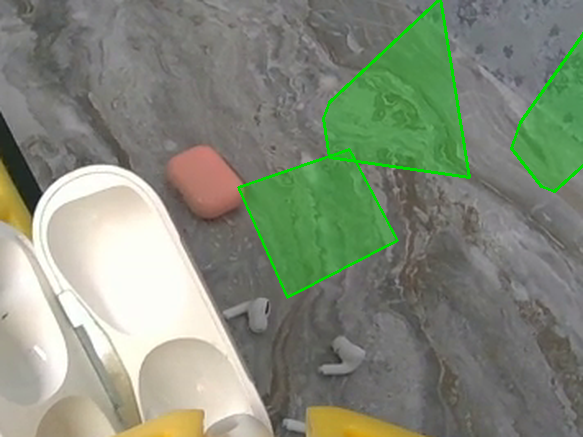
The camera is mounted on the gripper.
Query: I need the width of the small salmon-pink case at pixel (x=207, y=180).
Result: About 4.3 cm across.
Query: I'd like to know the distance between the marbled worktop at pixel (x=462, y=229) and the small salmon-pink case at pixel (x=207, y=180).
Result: approx 21.0 cm
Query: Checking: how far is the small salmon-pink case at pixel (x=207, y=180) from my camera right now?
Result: Looks like 47.3 cm.
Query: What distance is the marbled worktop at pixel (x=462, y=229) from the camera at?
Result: Approximately 51.3 cm.
